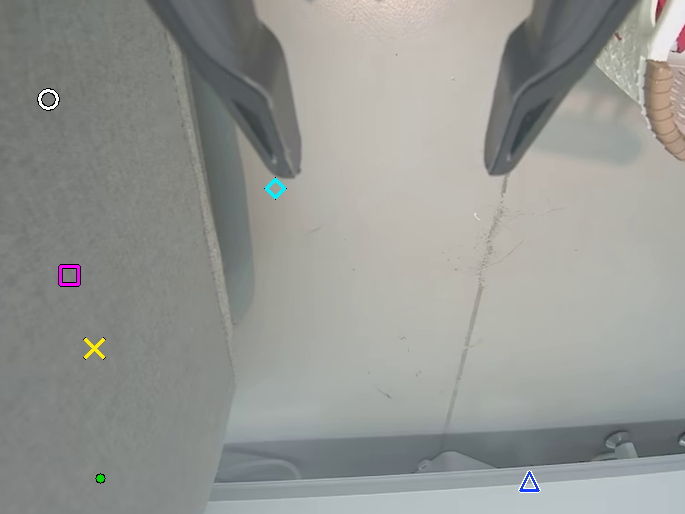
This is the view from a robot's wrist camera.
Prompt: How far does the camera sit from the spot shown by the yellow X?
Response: From where the picture was taken, the spot shown by the yellow X is about 17.0 cm away.

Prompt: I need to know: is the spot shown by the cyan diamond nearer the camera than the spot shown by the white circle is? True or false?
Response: False

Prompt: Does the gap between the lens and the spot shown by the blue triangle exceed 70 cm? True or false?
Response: False

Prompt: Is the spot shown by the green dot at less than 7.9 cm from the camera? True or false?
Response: False

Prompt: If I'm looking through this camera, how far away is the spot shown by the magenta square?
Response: The spot shown by the magenta square lies at roughly 15.4 cm from the camera.

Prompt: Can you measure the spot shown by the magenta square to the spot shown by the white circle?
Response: The vector from the spot shown by the magenta square to the spot shown by the white circle has a length of 5.3 cm.

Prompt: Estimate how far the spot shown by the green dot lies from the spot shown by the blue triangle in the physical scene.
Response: The vector from the spot shown by the blue triangle to the spot shown by the green dot has a length of 50.3 cm.

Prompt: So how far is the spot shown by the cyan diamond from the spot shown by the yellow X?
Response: The estimated distance from the spot shown by the yellow X to the spot shown by the cyan diamond is 24.3 cm.

